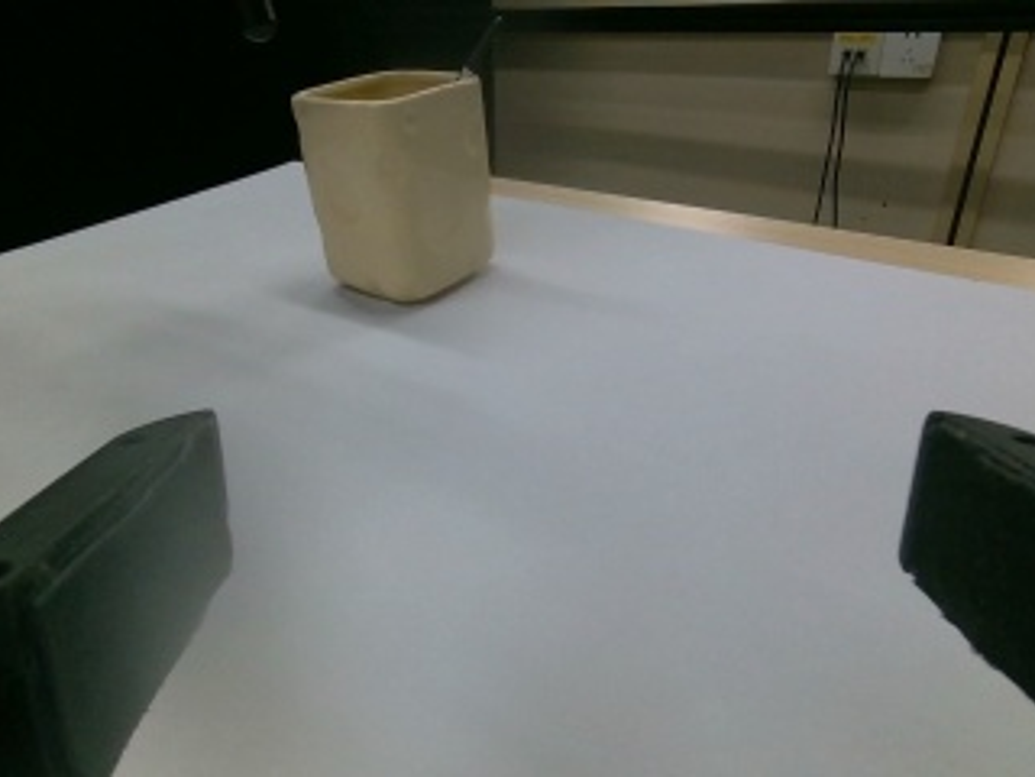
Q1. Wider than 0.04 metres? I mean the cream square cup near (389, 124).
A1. yes

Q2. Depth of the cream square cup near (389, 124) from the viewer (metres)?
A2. It's roughly 0.33 metres from the lens.

